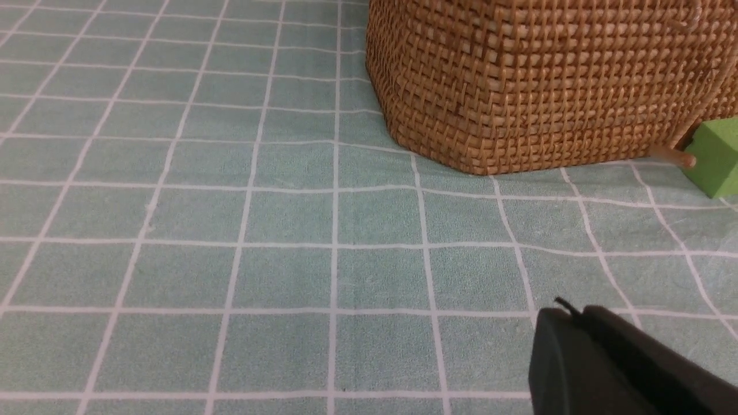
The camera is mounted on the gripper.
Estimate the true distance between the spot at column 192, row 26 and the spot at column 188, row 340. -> Roughly 28.3 centimetres.
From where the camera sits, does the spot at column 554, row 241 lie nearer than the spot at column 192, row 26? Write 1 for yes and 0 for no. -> 1
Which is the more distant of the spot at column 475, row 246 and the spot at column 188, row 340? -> The spot at column 475, row 246.
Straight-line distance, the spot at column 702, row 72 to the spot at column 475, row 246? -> Roughly 16.6 centimetres.
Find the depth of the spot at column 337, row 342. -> Roughly 22.7 centimetres.
